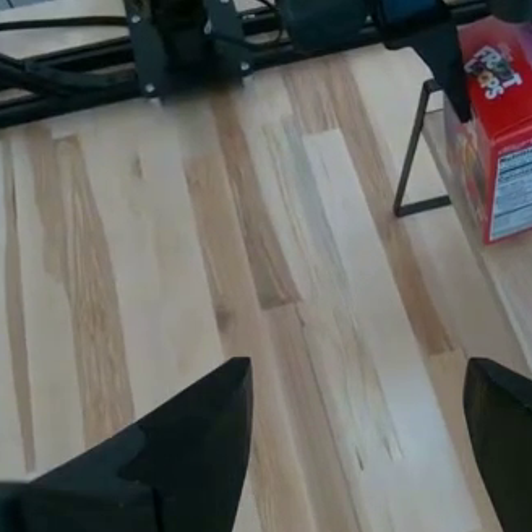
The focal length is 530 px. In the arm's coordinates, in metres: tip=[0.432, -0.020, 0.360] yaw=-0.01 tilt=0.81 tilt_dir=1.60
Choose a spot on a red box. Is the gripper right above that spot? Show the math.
Red box: at (506, 150)
Going straight down, the gripper lands at: (342, 502)
Offset right in the image ≈ 0.079 m
Offset up in the image ≈ 0.138 m
Image right, in the arm's axes = (cos(yaw), sin(yaw)) = (cos(-0.01), sin(-0.01)) = (1.000, -0.010)
Image up, in the arm's axes = (-sin(yaw), cos(yaw)) = (0.010, 1.000)
Move = offset right × image right + offset up × image up = 0.079 × (1.000, -0.010) + 0.138 × (0.010, 1.000) = (0.080, 0.137) m
New position = tip + move = (0.432, -0.020) + (0.080, 0.137) = (0.512, 0.117) m
Length of the move = √(0.080² + 0.137²) = 0.159 m
Lined up (within 0.02 m)? 0.159 ≥ 0.02, so no
